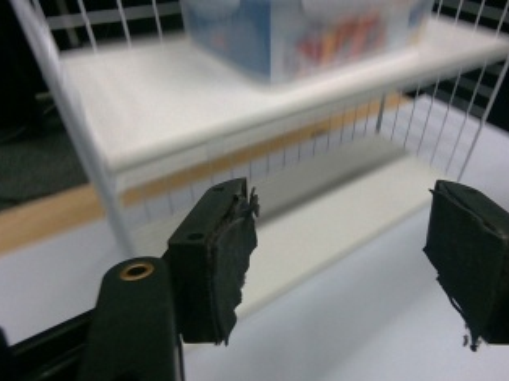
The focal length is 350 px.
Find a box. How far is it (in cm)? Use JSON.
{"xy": [286, 39], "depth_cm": 21.5}
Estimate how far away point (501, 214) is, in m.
0.081
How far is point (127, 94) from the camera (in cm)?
22.3
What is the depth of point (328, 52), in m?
0.245
